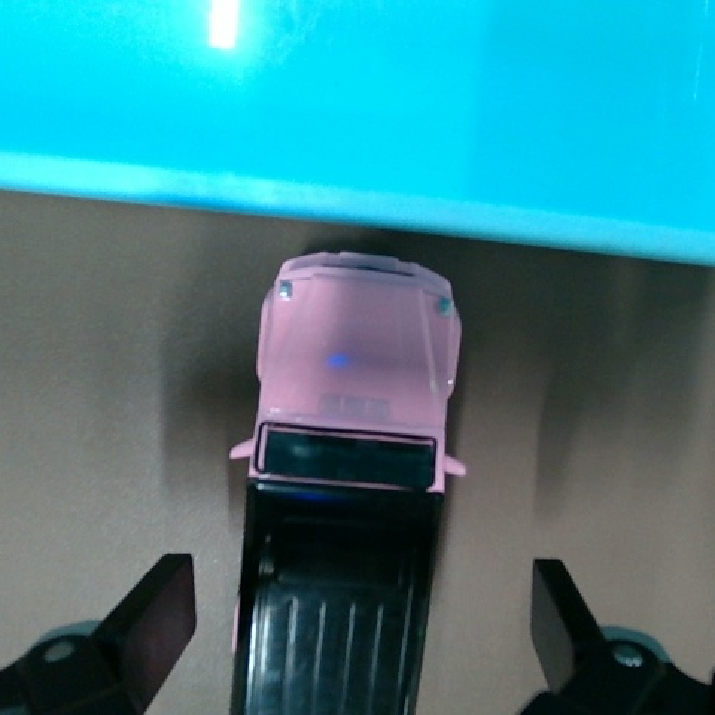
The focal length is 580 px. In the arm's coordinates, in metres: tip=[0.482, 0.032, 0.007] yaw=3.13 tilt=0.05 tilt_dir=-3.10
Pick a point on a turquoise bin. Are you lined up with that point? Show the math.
Turquoise bin: at (675, 130)
Going straight down, the gripper lands at: (367, 569)
Gap right in the image ≈ 0.093 m
Gap up in the image ≈ 0.125 m
Image right, in the arm's axes = (cos(yaw), sin(yaw)) = (cos(3.13), sin(3.13)) = (-1.000, 0.012)
Image up, in the arm's axes = (-sin(yaw), cos(yaw)) = (-0.012, -1.000)
Move = gap right × image right + gap up × image up = 0.093 × (-1.000, 0.012) + 0.125 × (-0.012, -1.000) = (-0.095, -0.124) m
Goal = tip + move = (0.482, 0.032) + (-0.095, -0.124) = (0.387, -0.092) m
Distance to move = √((-0.095)² + (-0.124)²) = 0.156 m
Lined up (within 0.02 m)? 0.156 ≥ 0.02, so no
